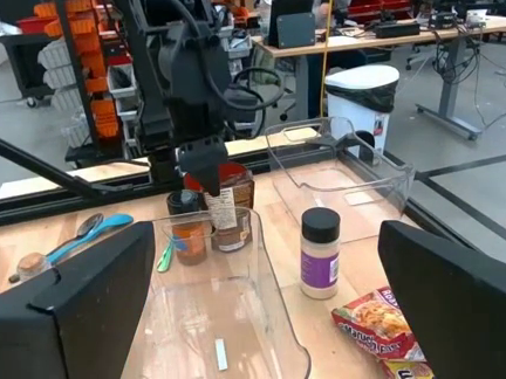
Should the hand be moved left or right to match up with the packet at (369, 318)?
right
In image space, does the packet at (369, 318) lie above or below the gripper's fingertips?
below
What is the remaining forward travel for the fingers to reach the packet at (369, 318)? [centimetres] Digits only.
21.9
